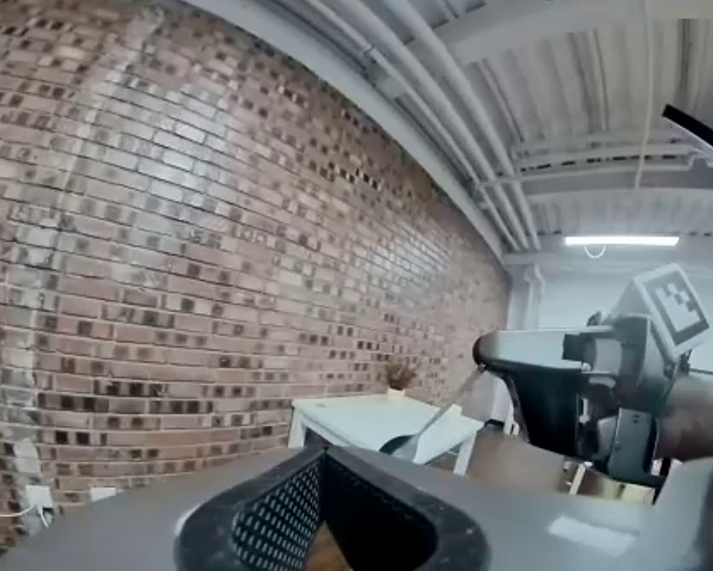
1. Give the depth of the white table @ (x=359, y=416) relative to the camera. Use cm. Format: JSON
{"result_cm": 99.9}
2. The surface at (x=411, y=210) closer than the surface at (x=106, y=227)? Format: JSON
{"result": false}
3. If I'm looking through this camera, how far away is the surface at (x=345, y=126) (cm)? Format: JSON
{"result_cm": 131.7}
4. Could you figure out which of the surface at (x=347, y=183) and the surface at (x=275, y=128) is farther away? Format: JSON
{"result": "surface at (x=347, y=183)"}
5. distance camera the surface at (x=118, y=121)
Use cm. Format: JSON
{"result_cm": 57.4}
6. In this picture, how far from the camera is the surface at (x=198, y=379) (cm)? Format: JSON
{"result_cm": 75.5}
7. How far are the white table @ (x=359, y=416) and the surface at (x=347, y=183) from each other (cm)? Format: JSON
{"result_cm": 112.7}
